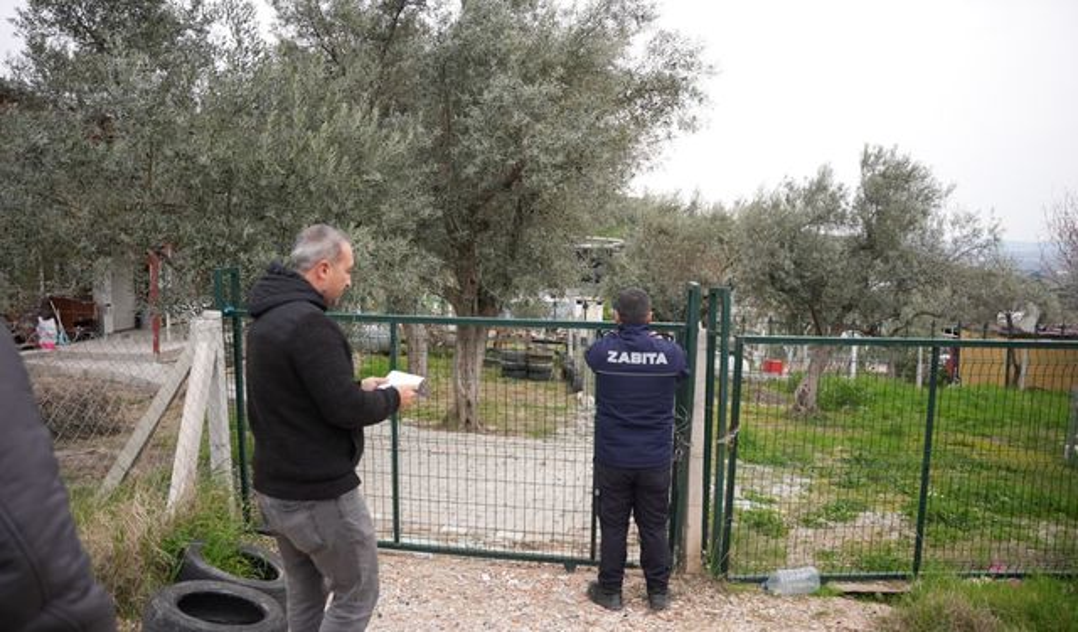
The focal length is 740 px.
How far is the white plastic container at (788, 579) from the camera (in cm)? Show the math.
Opposite edges: (763, 584), (820, 578)
Physical size: about 38.6 cm
Apparent size = sqrt((820 - 763)^2 + (584 - 578)^2) = 57 px
Depth = focal length * physical size / apparent size = 740 * 38.6 / 57 = 501.1 cm
